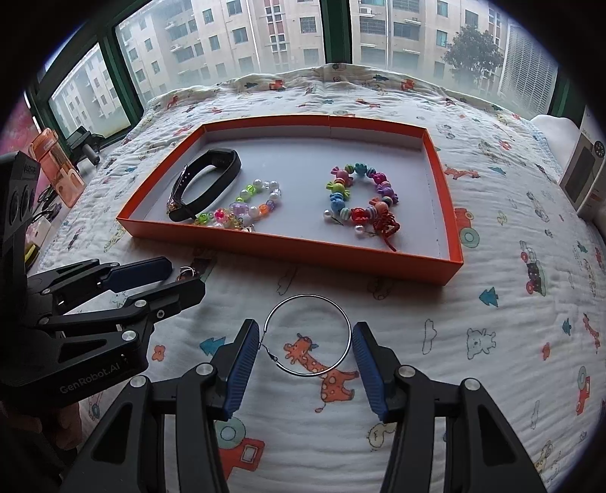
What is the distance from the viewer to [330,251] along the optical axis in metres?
0.136

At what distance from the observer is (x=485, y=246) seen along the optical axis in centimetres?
15.2

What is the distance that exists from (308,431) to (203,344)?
84mm

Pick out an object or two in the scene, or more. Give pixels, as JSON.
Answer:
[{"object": "thin hoop", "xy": [308, 336]}]

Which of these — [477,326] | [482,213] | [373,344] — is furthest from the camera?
[482,213]

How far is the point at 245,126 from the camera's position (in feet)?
0.876

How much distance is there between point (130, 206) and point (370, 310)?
0.251 meters

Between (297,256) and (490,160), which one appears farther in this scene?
(490,160)

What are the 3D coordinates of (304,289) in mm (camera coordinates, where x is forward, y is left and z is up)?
(151, 0, -18)

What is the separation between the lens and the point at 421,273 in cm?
13.3

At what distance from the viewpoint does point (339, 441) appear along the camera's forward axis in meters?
0.097

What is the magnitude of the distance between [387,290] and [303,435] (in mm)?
103

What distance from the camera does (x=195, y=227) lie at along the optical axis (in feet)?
0.496

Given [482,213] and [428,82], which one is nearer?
[482,213]

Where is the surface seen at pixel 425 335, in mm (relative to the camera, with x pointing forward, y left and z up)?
(124, -74, -45)

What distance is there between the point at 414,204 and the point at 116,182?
17.54 inches

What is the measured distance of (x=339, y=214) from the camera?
0.180 m

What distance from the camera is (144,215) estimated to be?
0.215 meters
